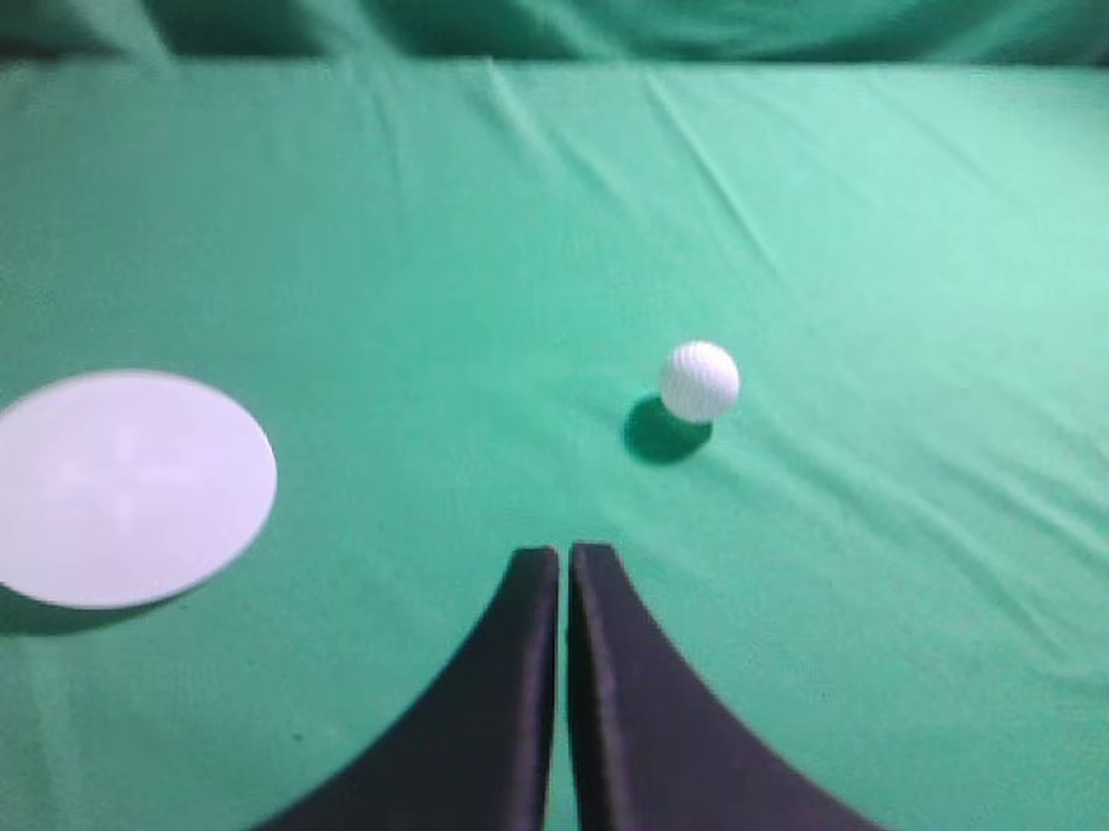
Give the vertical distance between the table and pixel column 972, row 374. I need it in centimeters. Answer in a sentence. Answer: Measured up from the table, pixel column 972, row 374 is at 0.0 cm.
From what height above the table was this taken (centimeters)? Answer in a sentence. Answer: The camera is 30.7 cm above the table.
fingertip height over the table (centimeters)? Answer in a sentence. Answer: The fingertips are 20.1 cm off the table.
